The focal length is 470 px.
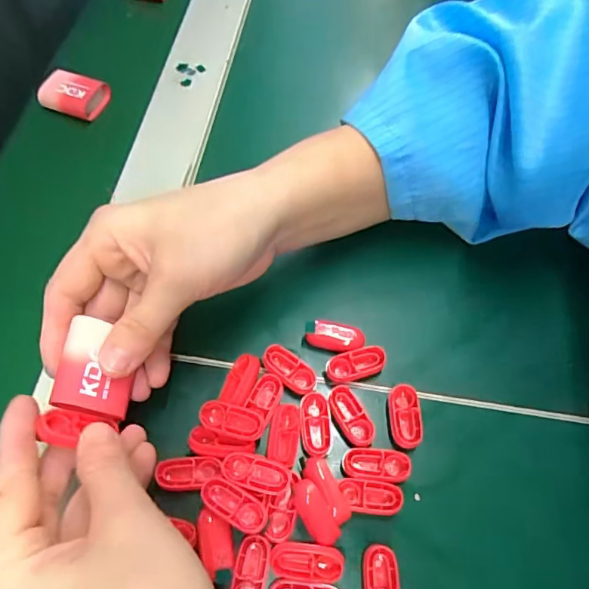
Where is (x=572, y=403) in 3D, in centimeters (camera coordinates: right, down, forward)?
(15.7, 6.3, 26.7)

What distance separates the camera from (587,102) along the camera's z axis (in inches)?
9.22

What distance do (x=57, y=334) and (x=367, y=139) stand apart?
7.18 inches

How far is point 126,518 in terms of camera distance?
0.507ft

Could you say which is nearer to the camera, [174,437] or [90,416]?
[90,416]

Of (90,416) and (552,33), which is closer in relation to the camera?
(90,416)

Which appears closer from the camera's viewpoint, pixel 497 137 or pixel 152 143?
pixel 497 137

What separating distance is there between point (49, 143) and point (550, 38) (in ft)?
1.820

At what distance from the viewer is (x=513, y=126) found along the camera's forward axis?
0.256m

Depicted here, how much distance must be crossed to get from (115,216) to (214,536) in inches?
6.12

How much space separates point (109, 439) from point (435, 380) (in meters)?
0.179

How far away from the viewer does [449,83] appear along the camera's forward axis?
275mm

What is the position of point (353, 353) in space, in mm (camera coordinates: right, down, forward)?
(33, 34, 265)

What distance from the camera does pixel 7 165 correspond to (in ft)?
1.966

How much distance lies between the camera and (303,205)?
241 mm

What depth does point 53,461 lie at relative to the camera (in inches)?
7.63

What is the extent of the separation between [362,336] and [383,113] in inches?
4.70

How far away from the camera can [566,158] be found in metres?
0.236

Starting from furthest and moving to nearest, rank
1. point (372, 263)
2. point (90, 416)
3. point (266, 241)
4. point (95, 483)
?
point (372, 263) → point (266, 241) → point (90, 416) → point (95, 483)

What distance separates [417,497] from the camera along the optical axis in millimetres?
236

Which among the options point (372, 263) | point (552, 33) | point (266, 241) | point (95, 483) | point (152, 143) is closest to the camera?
point (95, 483)

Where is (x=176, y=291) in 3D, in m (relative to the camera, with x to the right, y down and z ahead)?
(-0.052, 0.000, 0.207)

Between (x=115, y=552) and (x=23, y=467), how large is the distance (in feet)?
0.172
